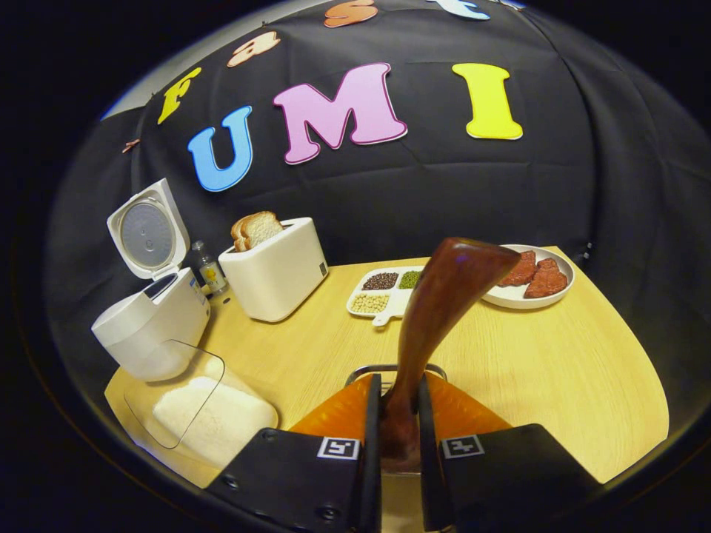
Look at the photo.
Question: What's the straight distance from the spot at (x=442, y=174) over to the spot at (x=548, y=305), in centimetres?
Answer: 43.2 cm

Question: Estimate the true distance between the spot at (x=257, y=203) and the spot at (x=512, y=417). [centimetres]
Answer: 83.5 cm

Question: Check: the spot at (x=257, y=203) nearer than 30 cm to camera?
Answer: no

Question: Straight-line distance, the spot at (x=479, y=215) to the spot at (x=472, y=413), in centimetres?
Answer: 58.8 cm

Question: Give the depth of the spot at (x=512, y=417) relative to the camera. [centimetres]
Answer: 14.4 cm

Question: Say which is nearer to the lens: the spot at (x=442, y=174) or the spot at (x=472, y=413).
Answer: the spot at (x=472, y=413)

